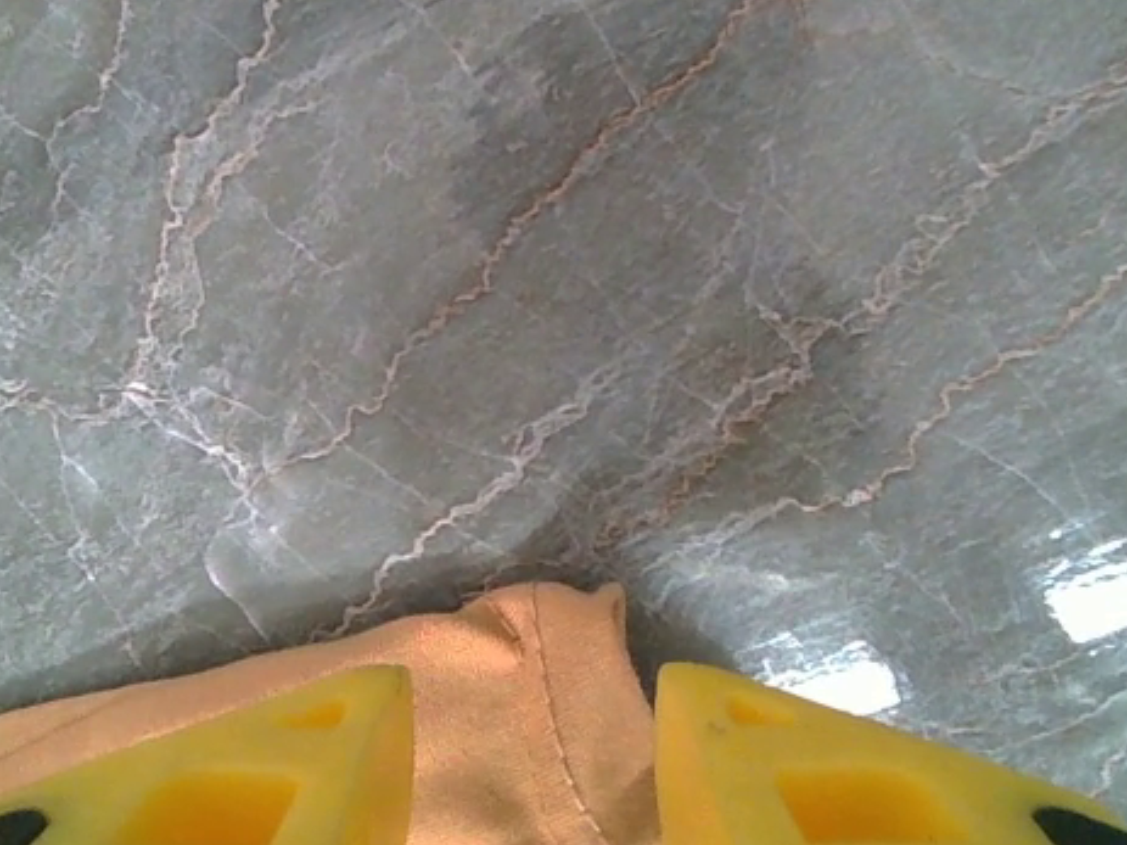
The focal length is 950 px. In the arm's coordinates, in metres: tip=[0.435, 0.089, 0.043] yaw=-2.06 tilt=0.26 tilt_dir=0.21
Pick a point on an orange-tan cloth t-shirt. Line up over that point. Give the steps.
Orange-tan cloth t-shirt: at (534, 843)
Where the gripper would land: (565, 597)
Error right in the picture ≈ -0.002 m
Error up in the picture ≈ -0.032 m
Picture right, in the arm's axes = (cos(yaw), sin(yaw)) = (cos(-2.06), sin(-2.06)) = (-0.470, -0.883)
Picture up, in the arm's axes = (-sin(yaw), cos(yaw)) = (0.883, -0.470)
Move = error right × picture right + error up × picture up = -0.002 × (-0.470, -0.883) + (-0.032) × (0.883, -0.470) = (-0.027, 0.017) m
Target = tip + move = (0.435, 0.089) + (-0.027, 0.017) = (0.408, 0.106) m
Length of the move = √((-0.027)² + 0.017²) = 0.032 m
Lined up already (within 0.02 m)? 0.032 ≥ 0.02, so no
